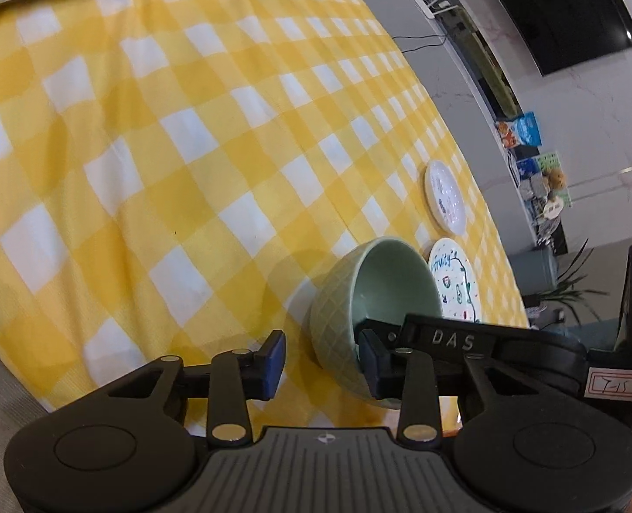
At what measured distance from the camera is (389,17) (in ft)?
3.86

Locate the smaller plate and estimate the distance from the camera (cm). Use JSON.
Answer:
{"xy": [446, 196], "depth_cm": 36.9}

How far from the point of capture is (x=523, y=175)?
58.96 inches

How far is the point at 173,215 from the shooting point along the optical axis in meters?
0.14

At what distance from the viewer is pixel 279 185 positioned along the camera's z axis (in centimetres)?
19.2

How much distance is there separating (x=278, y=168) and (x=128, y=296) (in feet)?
0.38

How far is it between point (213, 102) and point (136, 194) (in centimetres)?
7.5

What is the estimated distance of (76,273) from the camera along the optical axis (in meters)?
0.10

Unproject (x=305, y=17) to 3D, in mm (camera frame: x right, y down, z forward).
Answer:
(-13, -236, 259)

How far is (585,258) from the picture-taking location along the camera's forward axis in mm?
1526

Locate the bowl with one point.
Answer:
(350,318)

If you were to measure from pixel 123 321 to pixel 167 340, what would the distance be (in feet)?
0.07

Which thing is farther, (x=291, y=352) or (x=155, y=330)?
(x=291, y=352)

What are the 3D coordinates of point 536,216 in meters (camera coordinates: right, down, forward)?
(1.231, -0.230, 1.516)

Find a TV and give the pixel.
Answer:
(564, 18)

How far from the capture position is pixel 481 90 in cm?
137.5

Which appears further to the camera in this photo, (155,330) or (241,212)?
(241,212)

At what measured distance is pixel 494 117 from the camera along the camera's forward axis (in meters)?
1.43

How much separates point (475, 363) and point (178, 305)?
120mm

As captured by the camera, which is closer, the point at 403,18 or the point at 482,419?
the point at 482,419
